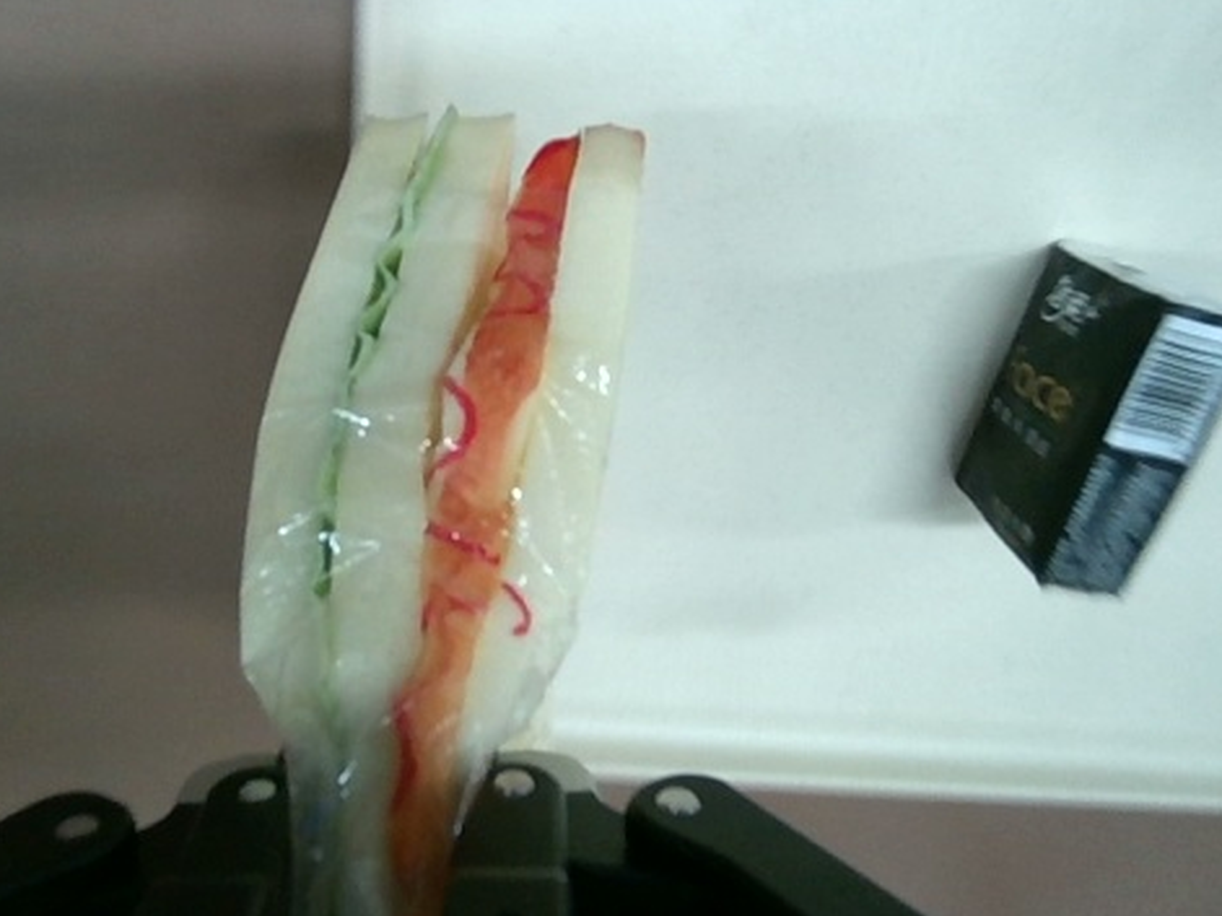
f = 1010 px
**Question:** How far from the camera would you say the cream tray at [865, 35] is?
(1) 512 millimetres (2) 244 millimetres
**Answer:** (2) 244 millimetres

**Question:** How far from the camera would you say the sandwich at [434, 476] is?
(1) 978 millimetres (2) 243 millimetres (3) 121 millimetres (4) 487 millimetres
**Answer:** (3) 121 millimetres

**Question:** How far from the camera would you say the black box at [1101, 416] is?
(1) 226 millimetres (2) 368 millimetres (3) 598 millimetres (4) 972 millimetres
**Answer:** (1) 226 millimetres

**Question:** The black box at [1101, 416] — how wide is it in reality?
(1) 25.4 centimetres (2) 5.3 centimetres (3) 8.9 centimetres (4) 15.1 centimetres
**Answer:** (2) 5.3 centimetres

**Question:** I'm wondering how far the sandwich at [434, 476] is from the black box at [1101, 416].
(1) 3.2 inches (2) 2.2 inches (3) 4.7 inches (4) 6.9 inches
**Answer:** (4) 6.9 inches

